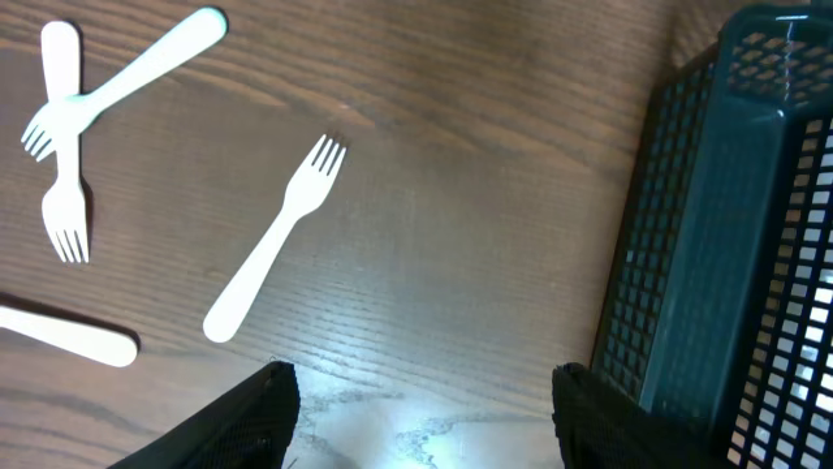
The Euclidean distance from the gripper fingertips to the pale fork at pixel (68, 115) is 313 millimeters.
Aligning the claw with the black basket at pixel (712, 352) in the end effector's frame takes 216 millimeters to the right and 141 millimeters down.
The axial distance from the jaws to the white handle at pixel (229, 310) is 170 millimeters.
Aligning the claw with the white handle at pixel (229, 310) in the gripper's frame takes 132 millimeters to the left and 104 millimeters down.
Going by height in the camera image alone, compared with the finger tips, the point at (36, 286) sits higher.
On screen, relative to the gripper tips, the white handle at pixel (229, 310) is higher.
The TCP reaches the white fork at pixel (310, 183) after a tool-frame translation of 75 millimeters to the left, 24 millimeters down and 206 millimeters forward.
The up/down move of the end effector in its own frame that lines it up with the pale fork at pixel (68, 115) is 22 millimeters up.
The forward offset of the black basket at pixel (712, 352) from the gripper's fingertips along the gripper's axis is 169 millimeters.
